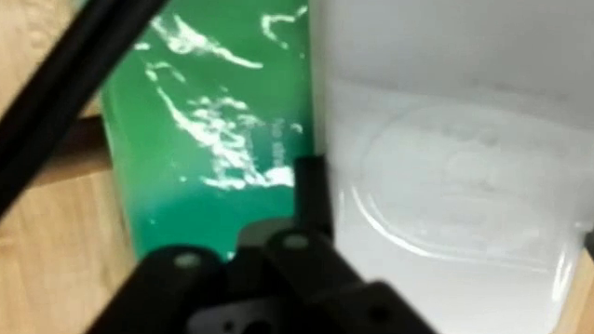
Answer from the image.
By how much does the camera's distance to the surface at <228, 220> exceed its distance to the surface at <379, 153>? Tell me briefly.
Estimated 2 inches.
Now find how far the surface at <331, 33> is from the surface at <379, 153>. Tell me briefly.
The distance is about 1 inch.
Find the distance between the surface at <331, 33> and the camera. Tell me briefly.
Looks like 6 inches.
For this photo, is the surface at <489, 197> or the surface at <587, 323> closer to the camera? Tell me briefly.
That's the surface at <489, 197>.
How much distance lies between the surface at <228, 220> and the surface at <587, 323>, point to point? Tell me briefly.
14 inches
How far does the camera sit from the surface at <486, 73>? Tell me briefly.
Estimated at 5 inches.
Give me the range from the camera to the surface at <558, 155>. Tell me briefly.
Approximately 6 inches.
